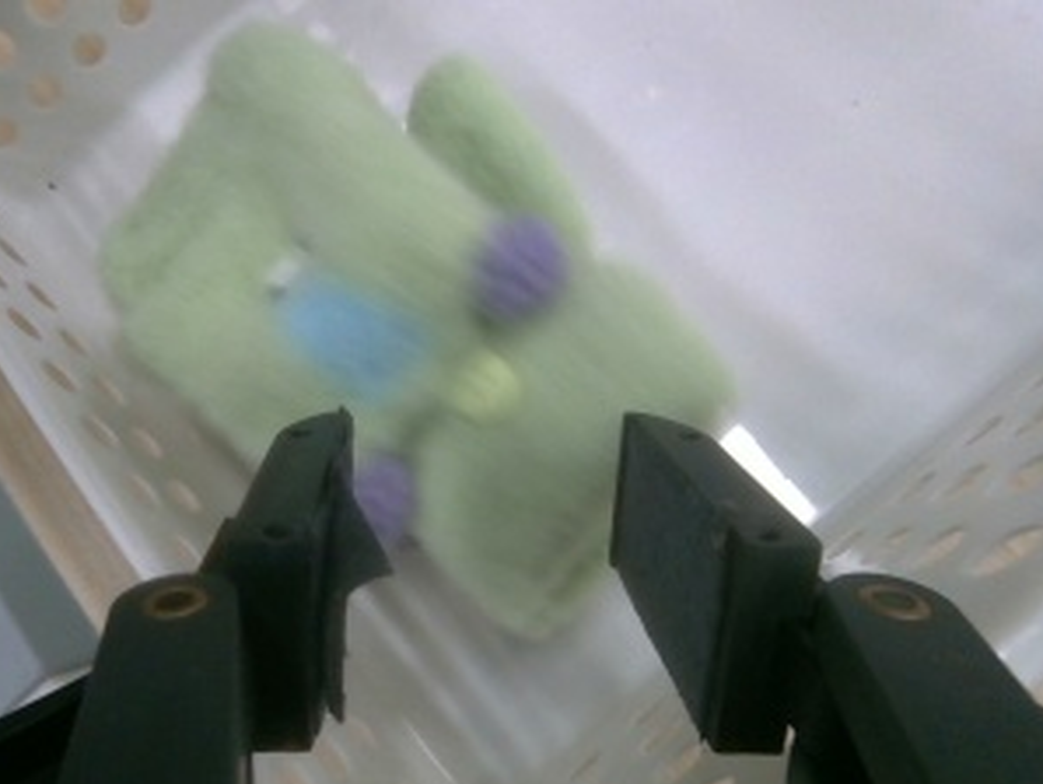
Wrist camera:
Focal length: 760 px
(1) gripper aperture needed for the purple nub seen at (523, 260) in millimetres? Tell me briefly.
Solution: For the purple nub seen at (523, 260), the width is 12 millimetres.
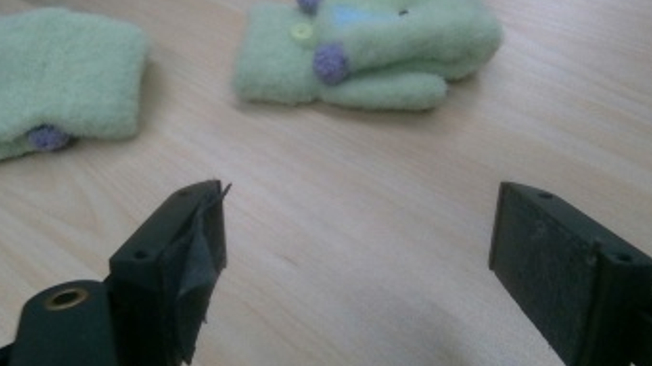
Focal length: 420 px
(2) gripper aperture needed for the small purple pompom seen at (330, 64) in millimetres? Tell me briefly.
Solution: For the small purple pompom seen at (330, 64), the width is 14 millimetres.
